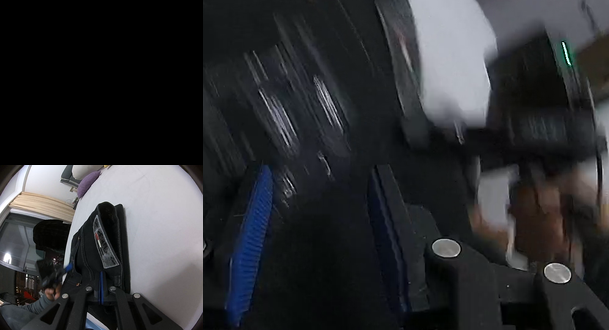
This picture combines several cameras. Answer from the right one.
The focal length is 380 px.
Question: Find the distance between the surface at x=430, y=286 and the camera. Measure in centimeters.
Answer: Roughly 7 centimeters.

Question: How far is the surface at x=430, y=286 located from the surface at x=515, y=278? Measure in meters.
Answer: Roughly 0.02 meters.

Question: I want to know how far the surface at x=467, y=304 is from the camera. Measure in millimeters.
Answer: Roughly 63 millimeters.

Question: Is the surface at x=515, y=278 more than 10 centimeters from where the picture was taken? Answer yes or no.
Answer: No.

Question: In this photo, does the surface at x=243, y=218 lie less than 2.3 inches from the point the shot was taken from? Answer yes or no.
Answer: No.

